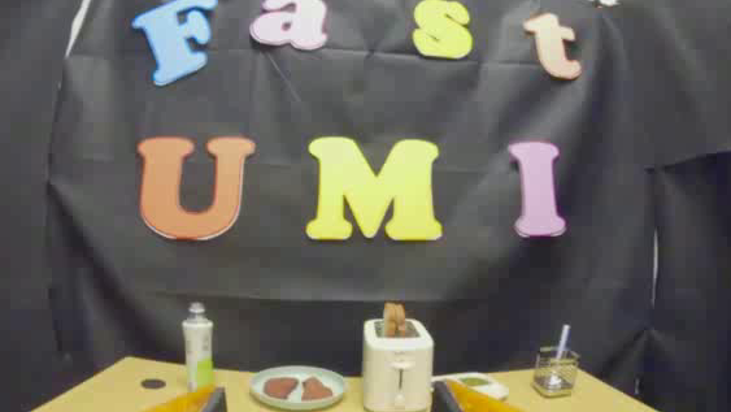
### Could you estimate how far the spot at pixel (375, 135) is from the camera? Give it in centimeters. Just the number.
111.0

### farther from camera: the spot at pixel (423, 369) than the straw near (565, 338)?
No

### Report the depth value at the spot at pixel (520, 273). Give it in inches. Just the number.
42.7

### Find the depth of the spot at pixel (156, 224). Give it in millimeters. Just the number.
985

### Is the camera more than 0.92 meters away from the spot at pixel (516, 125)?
Yes

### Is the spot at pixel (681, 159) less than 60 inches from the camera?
Yes

